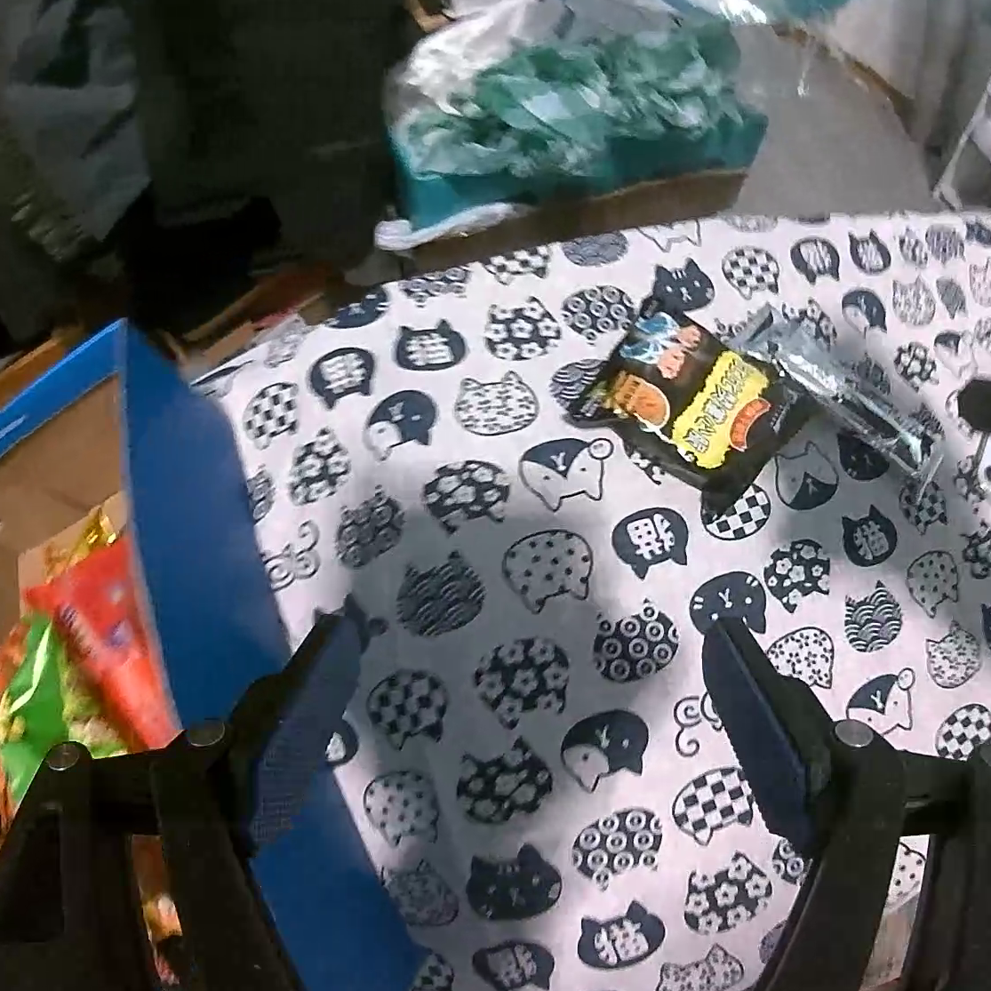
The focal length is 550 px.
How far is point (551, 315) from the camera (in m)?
0.297
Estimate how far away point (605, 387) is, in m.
0.261
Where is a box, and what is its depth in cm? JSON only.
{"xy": [109, 424], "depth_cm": 22.0}
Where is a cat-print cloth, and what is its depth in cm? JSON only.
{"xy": [554, 809], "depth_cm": 20.1}
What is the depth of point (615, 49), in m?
0.347
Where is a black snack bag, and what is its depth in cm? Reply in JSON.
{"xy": [691, 403], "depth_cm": 25.6}
